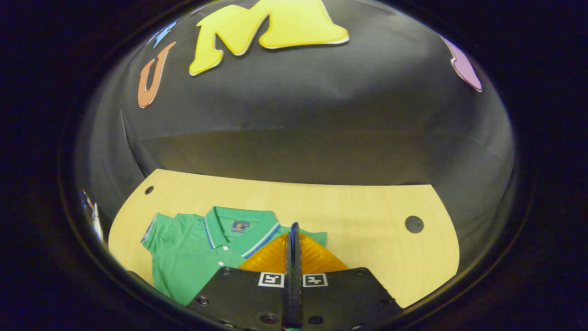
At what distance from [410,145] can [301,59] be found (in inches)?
10.92

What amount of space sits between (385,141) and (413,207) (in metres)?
0.211

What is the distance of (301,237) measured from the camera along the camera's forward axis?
12.7cm

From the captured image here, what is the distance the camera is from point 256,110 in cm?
23.6

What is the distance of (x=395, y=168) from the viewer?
0.293 meters

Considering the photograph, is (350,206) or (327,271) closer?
(327,271)

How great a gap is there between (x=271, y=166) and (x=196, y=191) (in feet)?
0.815

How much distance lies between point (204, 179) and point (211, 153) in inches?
5.14

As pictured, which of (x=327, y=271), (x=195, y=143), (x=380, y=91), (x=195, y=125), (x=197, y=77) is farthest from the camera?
(x=195, y=143)

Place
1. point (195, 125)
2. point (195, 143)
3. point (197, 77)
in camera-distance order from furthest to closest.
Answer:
point (195, 143)
point (195, 125)
point (197, 77)

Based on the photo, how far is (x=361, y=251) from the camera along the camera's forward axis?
208 mm

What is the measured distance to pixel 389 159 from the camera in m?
0.274

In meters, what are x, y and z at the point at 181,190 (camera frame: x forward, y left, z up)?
(0.363, 0.366, -0.073)

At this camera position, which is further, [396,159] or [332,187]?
[332,187]

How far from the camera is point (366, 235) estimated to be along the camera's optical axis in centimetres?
23.6

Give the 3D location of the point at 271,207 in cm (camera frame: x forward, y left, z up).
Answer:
(32.1, 5.4, -9.7)

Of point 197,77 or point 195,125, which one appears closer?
point 197,77

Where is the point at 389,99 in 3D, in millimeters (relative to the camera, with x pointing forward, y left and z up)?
(174, -150, 129)

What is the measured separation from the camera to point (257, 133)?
27.2 centimetres

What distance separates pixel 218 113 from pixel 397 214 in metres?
0.464

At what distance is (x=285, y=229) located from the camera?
0.876 feet

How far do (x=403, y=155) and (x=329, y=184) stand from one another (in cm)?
20.4

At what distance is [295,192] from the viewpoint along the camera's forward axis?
0.359 meters
